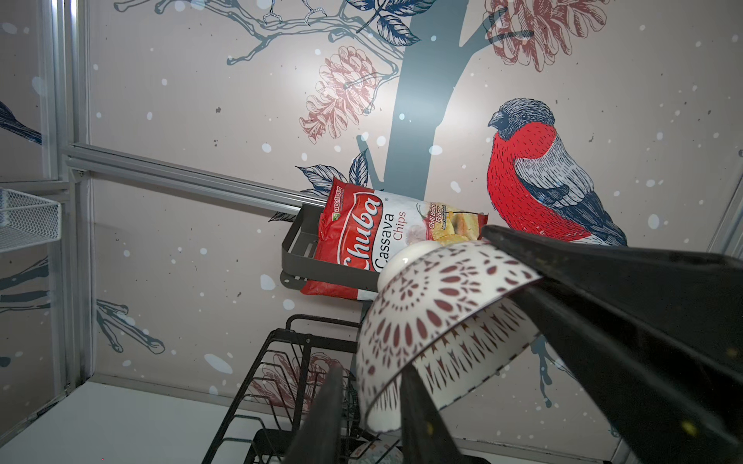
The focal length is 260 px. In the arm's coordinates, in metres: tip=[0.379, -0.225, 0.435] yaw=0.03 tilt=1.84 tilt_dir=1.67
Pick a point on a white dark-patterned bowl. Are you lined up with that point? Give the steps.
White dark-patterned bowl: pixel (439, 323)
Spot straight below the gripper: (368, 377)
Offset right in the image ≈ 0.019 m
Offset up in the image ≈ -0.004 m
Image right, in the arm's axes = (cos(yaw), sin(yaw)) = (cos(0.03), sin(0.03)) = (1.000, 0.030)
Image up, in the arm's axes = (-sin(yaw), cos(yaw)) = (-0.030, 1.000)
Move = offset right × image right + offset up × image up = 0.019 × (1.000, 0.030) + (-0.004) × (-0.030, 1.000) = (0.019, -0.003) m
New position = tip + move = (0.379, -0.225) + (0.019, -0.003) = (0.398, -0.228) m
Length of the move = √(0.019² + (-0.003)²) = 0.019 m
Lined up (within 0.02 m)? 0.019 < 0.02, so yes
